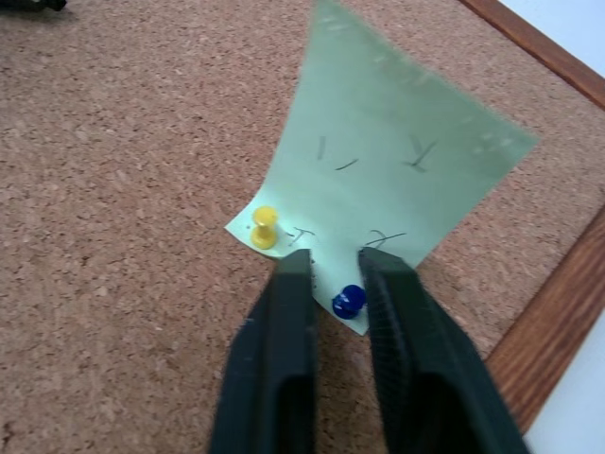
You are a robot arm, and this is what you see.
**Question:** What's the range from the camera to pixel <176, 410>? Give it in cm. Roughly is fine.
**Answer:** 9 cm.

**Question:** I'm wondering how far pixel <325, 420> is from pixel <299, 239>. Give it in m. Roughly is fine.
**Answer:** 0.05 m.

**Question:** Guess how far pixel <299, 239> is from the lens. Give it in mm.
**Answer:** 112 mm.

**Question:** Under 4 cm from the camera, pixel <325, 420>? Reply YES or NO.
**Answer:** NO.

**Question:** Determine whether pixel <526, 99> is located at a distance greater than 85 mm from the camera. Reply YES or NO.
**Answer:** YES.

